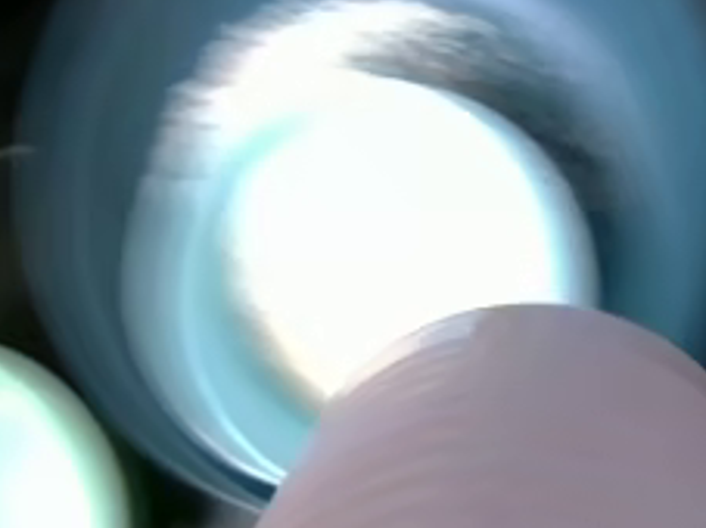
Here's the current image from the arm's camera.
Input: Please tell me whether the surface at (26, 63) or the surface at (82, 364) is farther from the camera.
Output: The surface at (26, 63)
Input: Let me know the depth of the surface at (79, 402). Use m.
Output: 0.333 m
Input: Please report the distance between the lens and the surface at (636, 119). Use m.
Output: 0.297 m
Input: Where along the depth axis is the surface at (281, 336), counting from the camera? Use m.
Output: 0.327 m
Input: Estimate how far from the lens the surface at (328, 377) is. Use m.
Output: 0.322 m
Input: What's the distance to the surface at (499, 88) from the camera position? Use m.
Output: 0.324 m
